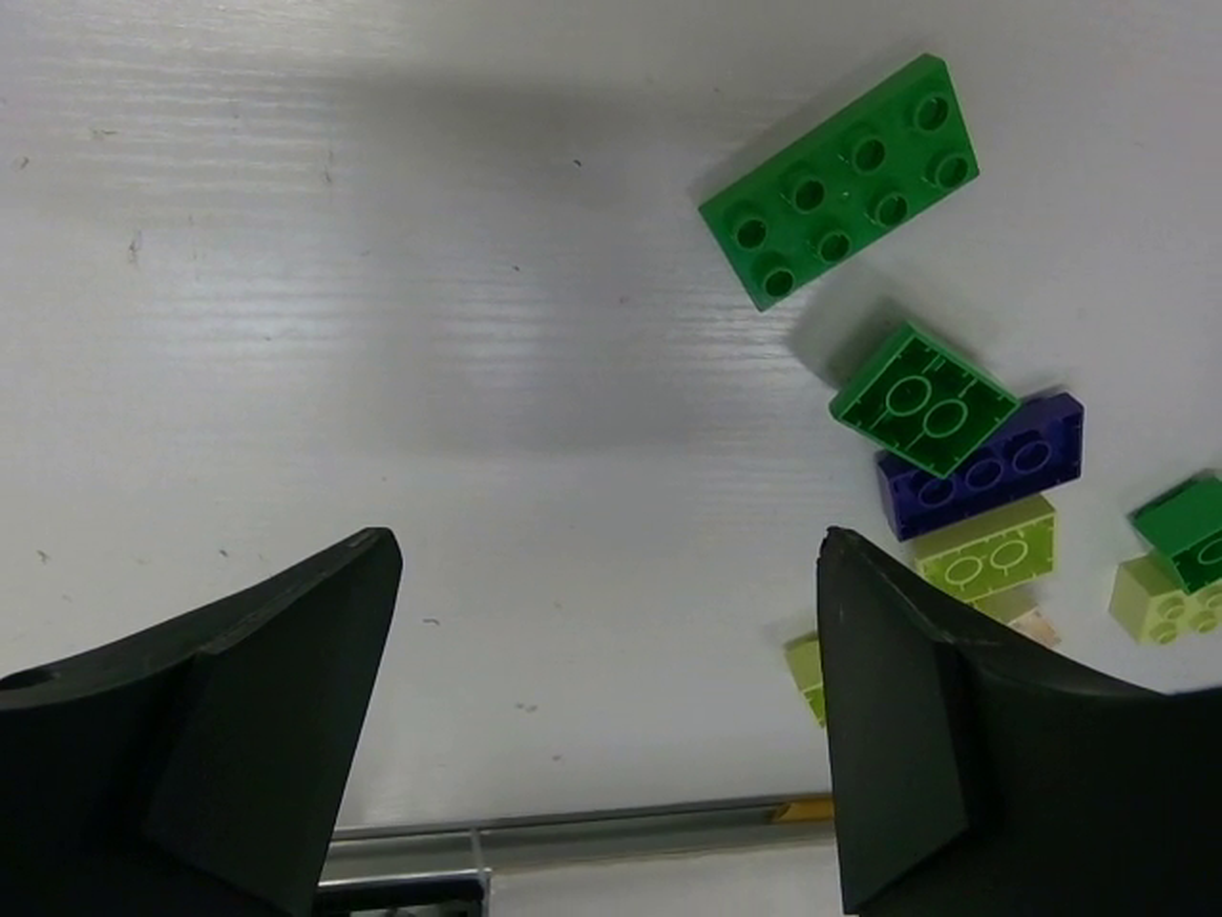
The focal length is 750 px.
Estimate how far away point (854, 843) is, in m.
0.12
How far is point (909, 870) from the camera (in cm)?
9.1
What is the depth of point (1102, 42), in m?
0.18
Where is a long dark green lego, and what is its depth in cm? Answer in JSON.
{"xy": [892, 153], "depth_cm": 17.7}
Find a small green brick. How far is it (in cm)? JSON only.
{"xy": [1003, 549], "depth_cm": 25.4}
